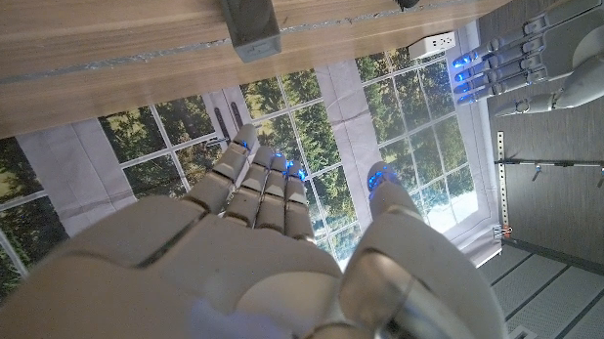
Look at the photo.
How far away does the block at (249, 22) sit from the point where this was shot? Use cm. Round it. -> 24 cm
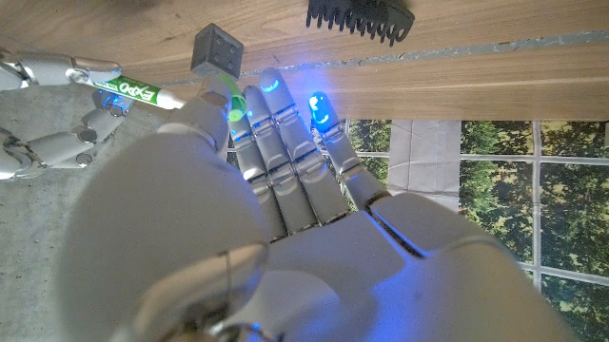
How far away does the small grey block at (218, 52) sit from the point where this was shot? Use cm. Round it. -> 31 cm
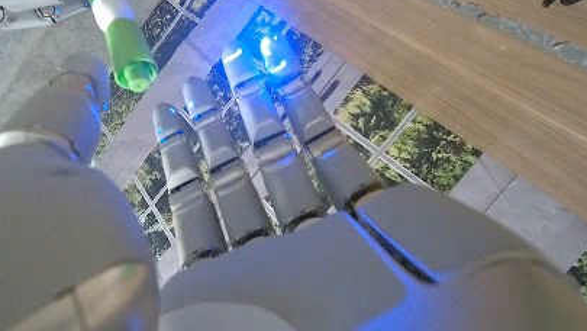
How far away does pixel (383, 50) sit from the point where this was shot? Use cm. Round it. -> 49 cm
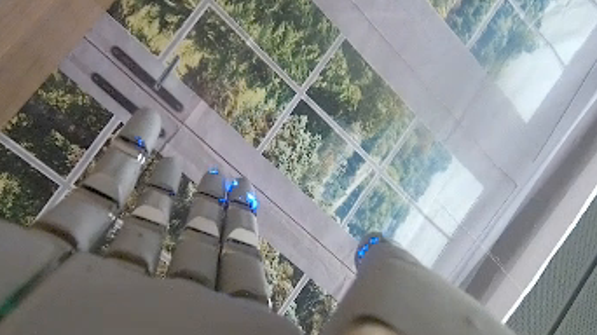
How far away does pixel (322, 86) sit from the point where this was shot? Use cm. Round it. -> 66 cm
